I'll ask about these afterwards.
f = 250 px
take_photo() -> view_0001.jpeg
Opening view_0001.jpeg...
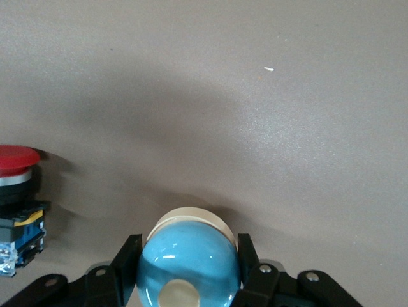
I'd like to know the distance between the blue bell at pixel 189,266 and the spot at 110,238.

About 8.5 centimeters.

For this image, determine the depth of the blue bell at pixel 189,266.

The blue bell at pixel 189,266 sits about 12.2 centimeters away.

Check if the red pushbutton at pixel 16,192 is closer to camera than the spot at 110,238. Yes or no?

Yes.

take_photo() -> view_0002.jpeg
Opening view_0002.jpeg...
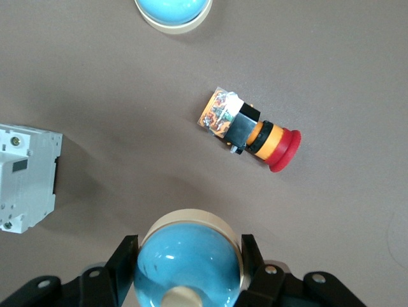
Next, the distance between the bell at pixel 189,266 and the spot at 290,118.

Somewhere around 15.1 centimeters.

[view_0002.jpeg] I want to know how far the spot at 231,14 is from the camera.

Its depth is about 20.2 centimeters.

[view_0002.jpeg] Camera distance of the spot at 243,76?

20.9 centimeters or so.

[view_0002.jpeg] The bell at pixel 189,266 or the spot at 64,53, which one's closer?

The closer one is the bell at pixel 189,266.

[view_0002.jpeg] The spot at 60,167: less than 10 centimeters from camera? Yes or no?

No.

